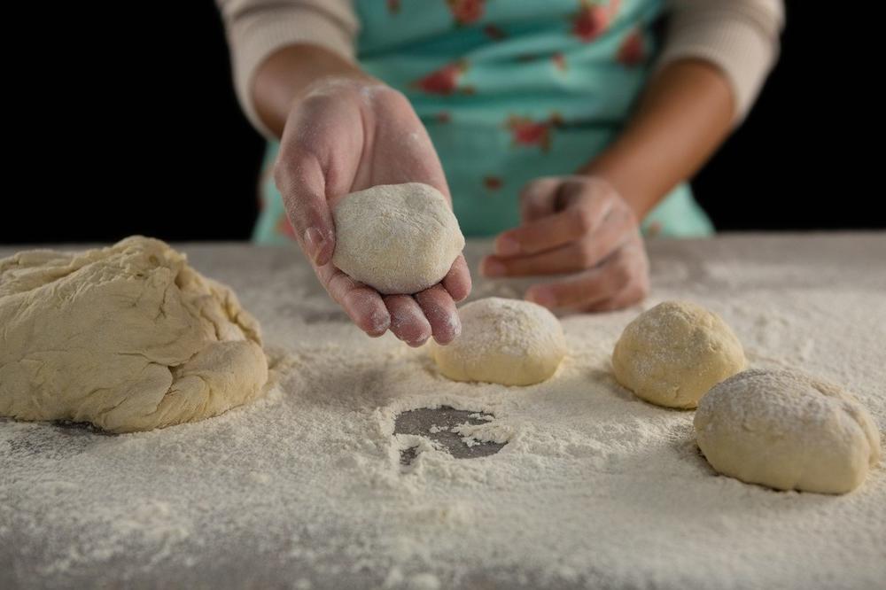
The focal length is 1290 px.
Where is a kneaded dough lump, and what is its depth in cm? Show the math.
Pixel: (787, 431)
Opposite edges: (696, 414), (879, 451)
Size in pixels = √((879 − 696)² + (451 − 414)²) = 187 px
Real size ≈ 9.2 cm
Depth = focal length × real size ÷ size in pixels = 1290 × 9.2 ÷ 187 = 63.5 cm
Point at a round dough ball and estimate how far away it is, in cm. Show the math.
Pixel: (502, 343)
Opposite edges: (433, 352), (564, 337)
Size in pixels = √((564 − 433)² + (352 − 337)²) = 132 px
Real size ≈ 7.6 cm
Depth = focal length × real size ÷ size in pixels = 1290 × 7.6 ÷ 132 = 74.3 cm
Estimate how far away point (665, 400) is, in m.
0.71
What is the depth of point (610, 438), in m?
0.68
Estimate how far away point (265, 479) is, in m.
0.65
